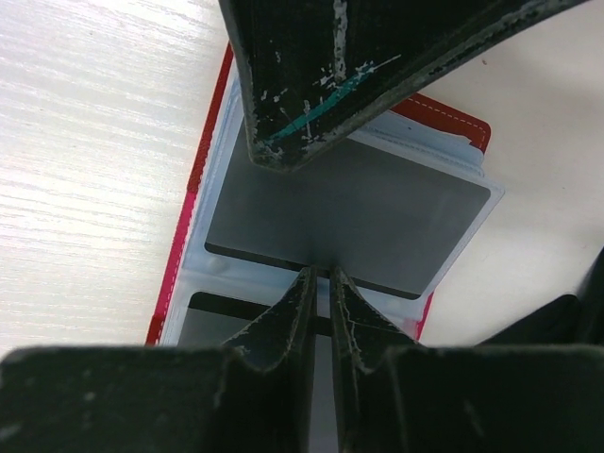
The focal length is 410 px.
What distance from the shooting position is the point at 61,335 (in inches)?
5.55

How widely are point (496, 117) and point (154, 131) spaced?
13.2 cm

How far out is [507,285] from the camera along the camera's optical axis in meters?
0.177

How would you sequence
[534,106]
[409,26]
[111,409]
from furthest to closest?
[534,106]
[409,26]
[111,409]

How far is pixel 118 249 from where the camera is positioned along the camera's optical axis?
14.0 centimetres

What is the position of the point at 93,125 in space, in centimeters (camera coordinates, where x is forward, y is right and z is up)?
(13.3, -6.6, 3.2)

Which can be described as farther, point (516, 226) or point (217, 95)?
point (516, 226)

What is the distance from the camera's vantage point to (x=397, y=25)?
0.073 meters

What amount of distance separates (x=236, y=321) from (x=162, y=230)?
4.0 centimetres

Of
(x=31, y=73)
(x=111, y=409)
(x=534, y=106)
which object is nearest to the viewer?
(x=111, y=409)

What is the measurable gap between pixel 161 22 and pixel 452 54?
100 millimetres

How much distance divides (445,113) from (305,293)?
9.4 centimetres

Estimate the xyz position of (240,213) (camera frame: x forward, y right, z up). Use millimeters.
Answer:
(139, -21, 4)

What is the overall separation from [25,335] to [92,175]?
0.057 meters

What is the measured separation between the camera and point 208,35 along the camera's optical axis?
13.6 cm

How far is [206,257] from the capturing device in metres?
0.142

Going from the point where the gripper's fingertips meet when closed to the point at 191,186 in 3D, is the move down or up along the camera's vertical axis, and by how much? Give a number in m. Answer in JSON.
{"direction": "up", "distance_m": 0.031}

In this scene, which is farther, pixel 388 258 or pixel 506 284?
pixel 506 284

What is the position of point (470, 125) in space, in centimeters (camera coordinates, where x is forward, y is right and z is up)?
(16.0, 6.8, 4.1)

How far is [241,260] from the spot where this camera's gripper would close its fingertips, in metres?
0.030

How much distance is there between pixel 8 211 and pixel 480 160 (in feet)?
0.553

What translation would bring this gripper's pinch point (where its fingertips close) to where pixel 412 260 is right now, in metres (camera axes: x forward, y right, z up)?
(0.006, 0.035, 0.004)

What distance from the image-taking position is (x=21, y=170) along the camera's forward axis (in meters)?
0.131

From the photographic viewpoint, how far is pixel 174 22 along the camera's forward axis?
13.3cm

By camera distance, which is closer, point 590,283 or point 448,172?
point 448,172

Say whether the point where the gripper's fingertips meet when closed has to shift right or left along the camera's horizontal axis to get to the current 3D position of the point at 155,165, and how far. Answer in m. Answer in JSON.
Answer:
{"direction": "left", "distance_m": 0.056}

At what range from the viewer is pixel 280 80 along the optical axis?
89mm
